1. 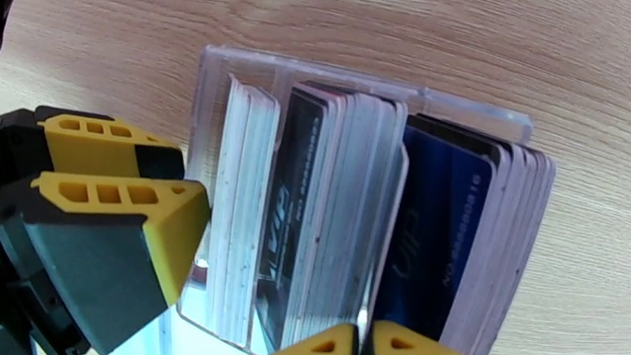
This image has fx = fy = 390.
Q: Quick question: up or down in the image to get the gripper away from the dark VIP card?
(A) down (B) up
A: (A)
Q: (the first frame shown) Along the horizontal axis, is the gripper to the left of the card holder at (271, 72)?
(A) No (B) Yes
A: (A)
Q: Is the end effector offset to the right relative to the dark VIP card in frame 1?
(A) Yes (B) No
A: (A)
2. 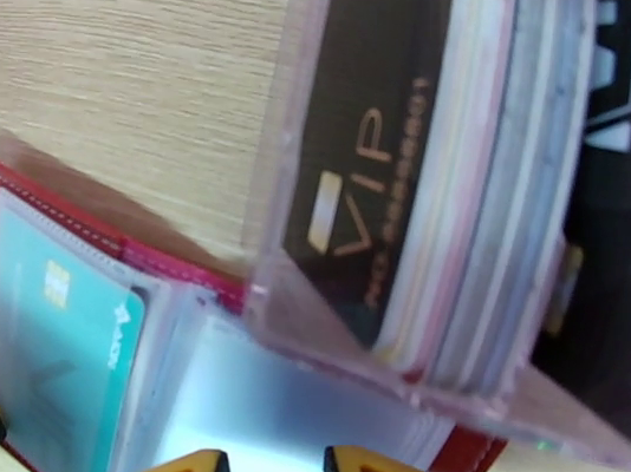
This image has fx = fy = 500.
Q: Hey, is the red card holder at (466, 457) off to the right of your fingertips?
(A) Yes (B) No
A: (A)
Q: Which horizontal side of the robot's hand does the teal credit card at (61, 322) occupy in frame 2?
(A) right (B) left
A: (B)
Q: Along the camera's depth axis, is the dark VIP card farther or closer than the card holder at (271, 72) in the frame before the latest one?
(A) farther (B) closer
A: (B)
